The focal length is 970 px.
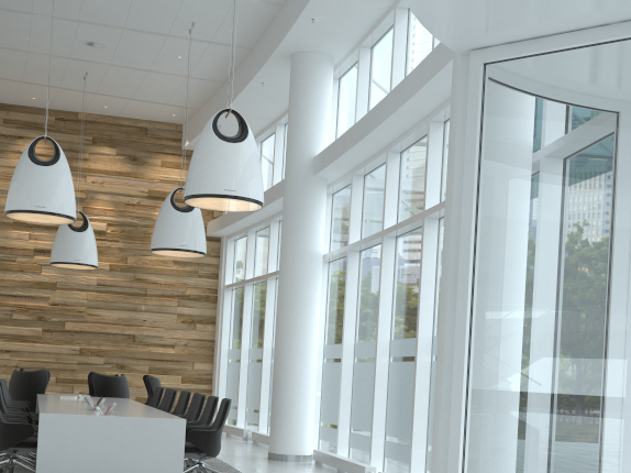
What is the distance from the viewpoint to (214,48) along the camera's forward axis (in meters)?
17.0

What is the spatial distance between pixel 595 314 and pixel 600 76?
4.01 ft

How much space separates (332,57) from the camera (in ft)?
50.2

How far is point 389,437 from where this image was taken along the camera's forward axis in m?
12.0

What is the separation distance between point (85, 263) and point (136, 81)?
3681 mm

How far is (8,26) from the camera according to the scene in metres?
16.5

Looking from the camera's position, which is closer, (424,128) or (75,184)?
(424,128)

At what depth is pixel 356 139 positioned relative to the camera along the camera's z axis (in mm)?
12805

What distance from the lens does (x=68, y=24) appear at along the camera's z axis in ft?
53.3

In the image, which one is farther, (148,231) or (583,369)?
(148,231)

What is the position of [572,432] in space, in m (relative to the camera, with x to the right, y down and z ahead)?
(1.32, 1.00, 4.92)

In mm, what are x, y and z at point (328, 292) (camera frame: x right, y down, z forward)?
(202, 882, 15513)

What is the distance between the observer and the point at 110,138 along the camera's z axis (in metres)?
21.7

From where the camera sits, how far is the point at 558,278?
5105 millimetres

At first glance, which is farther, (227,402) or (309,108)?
(309,108)

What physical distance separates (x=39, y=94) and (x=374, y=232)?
9.76 metres

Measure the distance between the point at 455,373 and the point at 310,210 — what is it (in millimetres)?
9515

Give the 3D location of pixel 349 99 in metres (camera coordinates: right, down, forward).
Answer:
(0.52, -2.08, 15.41)

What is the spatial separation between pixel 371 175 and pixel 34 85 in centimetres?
880

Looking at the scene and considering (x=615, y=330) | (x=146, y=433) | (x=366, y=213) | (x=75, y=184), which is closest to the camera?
(x=615, y=330)

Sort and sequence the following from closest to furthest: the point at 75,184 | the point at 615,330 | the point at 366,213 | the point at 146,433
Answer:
the point at 615,330 → the point at 146,433 → the point at 366,213 → the point at 75,184

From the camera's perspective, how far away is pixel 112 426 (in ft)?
32.7

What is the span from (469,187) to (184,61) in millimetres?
12921
